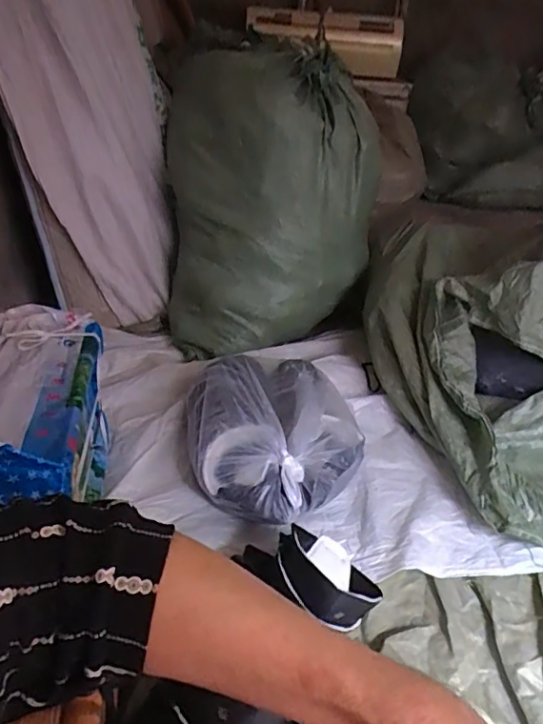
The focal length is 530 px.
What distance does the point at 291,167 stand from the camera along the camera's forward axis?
1.361m

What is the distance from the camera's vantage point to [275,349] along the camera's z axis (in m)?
1.522

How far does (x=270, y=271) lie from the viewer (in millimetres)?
1418

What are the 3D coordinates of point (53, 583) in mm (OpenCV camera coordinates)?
(-99, 101, 242)

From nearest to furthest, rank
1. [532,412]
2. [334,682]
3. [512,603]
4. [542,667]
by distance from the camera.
1. [334,682]
2. [542,667]
3. [512,603]
4. [532,412]

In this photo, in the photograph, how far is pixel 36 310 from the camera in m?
1.026

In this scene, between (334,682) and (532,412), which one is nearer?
(334,682)

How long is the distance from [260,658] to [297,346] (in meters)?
1.345

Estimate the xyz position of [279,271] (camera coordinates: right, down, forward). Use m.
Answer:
(0.021, -0.242, 1.421)

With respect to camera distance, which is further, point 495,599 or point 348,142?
point 348,142

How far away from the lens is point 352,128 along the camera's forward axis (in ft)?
4.428

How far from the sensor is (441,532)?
1048 mm

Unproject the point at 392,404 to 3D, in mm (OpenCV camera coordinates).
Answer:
(315, 110, 1382)

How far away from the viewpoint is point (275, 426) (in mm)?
1060

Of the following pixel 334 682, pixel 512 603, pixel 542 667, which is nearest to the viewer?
pixel 334 682

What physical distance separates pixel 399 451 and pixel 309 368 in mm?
293

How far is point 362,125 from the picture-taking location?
136.5 centimetres

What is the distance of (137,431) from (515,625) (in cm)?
85.1

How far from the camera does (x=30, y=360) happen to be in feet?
2.995

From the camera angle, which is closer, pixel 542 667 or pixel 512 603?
pixel 542 667

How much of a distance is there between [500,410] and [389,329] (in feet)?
1.105

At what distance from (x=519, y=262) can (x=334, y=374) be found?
0.537 metres

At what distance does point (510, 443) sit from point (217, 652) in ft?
4.041
